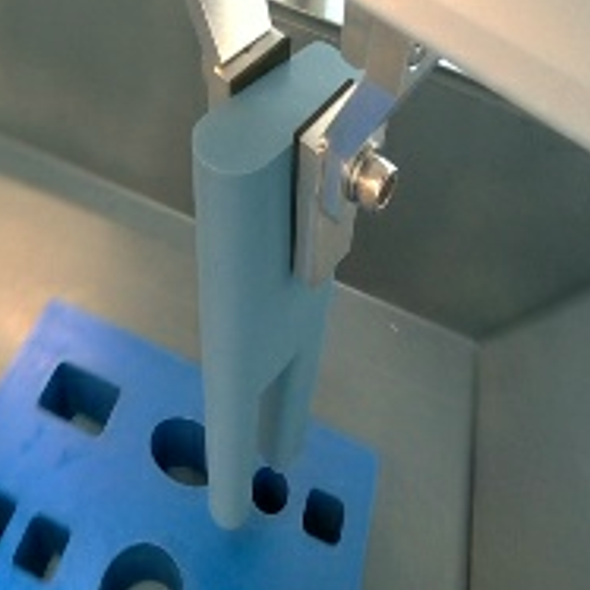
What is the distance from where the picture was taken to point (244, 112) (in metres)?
0.127

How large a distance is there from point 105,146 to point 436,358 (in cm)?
32.7

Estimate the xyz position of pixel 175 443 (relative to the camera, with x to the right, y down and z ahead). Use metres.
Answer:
(-0.078, 0.072, 0.311)

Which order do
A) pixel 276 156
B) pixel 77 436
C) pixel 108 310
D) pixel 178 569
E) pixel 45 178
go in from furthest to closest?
pixel 45 178, pixel 108 310, pixel 77 436, pixel 178 569, pixel 276 156

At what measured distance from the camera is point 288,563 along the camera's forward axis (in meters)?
0.265

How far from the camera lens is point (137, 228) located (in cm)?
43.7

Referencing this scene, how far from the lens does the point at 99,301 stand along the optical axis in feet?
1.277

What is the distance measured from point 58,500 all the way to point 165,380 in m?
0.082

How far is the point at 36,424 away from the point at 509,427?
1.068 ft

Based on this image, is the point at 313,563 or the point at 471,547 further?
the point at 471,547

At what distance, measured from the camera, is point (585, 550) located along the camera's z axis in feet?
0.964

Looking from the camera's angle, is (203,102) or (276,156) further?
(203,102)

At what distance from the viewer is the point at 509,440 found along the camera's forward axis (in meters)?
0.366

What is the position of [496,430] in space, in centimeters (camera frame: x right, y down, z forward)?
(15.1, 7.7, 37.6)

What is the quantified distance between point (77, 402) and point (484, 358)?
0.324m

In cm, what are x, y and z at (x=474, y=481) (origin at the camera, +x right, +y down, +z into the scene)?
(13.1, 10.3, 36.4)

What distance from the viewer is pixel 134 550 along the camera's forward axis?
0.847 feet

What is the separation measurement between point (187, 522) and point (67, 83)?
31.2 cm

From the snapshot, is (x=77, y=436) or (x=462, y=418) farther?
(x=462, y=418)

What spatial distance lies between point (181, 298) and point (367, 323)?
0.160 meters

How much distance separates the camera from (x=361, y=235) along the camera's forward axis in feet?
1.404

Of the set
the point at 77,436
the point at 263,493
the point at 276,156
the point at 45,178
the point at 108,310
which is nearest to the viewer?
the point at 276,156

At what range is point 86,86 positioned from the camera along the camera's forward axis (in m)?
0.417
